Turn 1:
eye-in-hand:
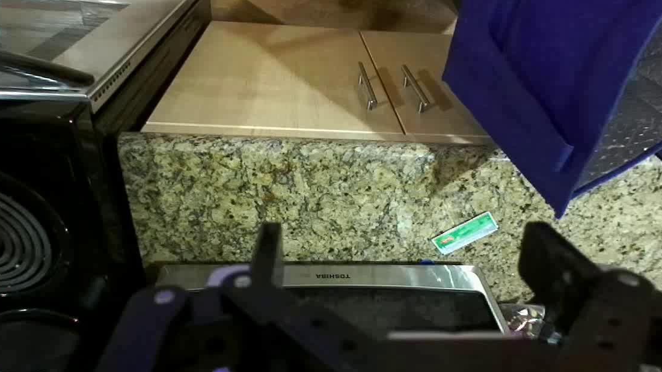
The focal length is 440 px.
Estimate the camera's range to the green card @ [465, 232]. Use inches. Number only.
26.8
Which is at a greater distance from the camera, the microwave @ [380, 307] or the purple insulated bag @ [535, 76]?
microwave
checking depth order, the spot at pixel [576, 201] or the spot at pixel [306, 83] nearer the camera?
spot at pixel [576, 201]
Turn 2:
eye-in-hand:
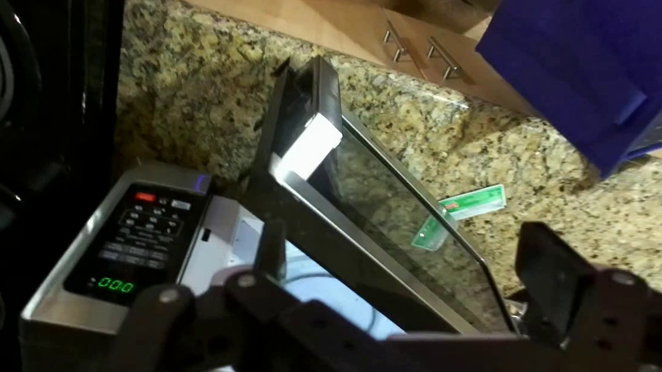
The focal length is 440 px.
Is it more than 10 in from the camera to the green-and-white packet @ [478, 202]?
Yes
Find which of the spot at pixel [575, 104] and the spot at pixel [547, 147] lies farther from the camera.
spot at pixel [547, 147]
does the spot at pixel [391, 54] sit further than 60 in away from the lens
No
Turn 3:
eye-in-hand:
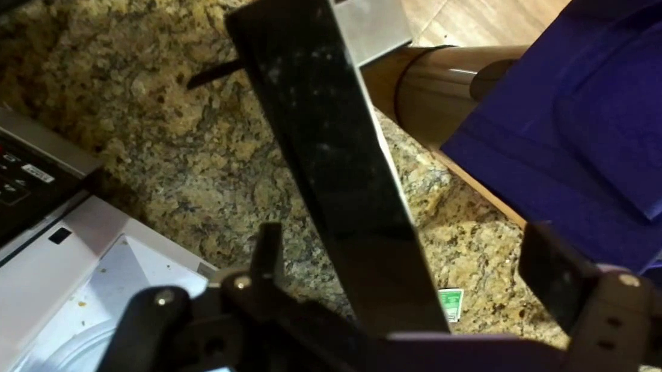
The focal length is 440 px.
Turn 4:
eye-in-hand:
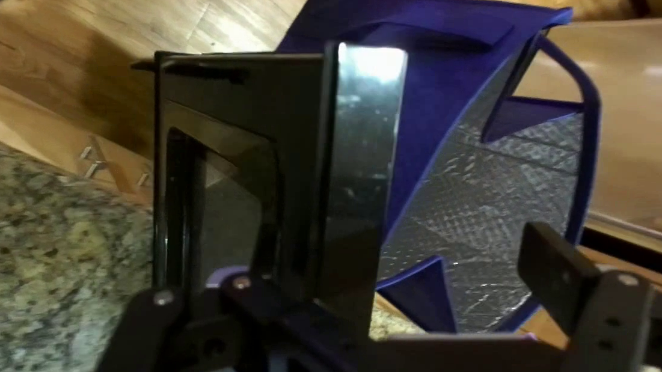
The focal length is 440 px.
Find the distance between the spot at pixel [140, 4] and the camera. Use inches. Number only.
43.8
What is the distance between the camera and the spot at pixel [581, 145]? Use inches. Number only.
19.9
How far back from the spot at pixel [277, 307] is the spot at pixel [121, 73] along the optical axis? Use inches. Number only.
40.1
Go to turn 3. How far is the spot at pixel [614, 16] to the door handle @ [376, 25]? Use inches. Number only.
19.7
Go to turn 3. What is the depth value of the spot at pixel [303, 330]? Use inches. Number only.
3.5
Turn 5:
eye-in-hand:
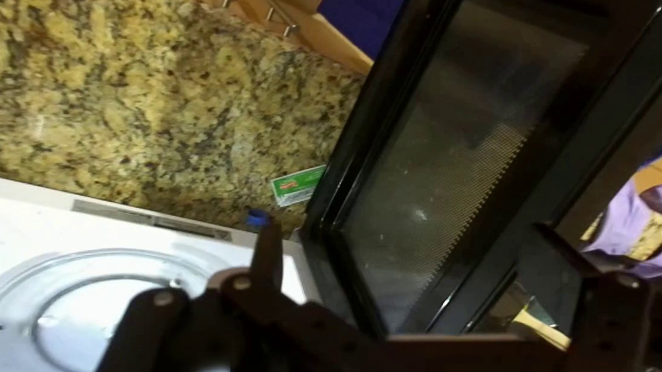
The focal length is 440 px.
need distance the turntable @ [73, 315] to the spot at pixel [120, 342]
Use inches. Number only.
18.1
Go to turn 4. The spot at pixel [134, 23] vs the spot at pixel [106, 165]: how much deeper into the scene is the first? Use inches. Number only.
16.7
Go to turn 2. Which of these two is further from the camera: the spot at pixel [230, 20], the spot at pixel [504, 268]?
spot at pixel [504, 268]
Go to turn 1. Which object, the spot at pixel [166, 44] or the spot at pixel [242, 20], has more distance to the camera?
spot at pixel [242, 20]
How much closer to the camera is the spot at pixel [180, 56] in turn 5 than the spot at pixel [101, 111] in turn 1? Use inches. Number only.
5.0
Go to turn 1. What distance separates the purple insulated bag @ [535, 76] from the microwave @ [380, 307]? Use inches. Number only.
13.8
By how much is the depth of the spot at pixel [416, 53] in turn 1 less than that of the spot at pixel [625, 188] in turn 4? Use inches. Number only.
11.2
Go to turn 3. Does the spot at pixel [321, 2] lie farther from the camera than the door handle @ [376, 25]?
No
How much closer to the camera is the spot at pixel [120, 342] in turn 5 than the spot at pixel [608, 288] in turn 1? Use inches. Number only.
1.1
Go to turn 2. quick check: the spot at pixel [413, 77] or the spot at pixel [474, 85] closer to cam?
spot at pixel [413, 77]
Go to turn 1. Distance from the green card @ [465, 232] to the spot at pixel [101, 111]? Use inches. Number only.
21.1
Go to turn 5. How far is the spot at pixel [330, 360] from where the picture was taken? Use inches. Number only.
3.1
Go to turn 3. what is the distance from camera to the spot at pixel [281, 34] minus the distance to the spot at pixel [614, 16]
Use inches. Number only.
-16.2
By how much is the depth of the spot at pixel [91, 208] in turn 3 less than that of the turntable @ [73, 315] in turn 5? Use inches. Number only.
3.7
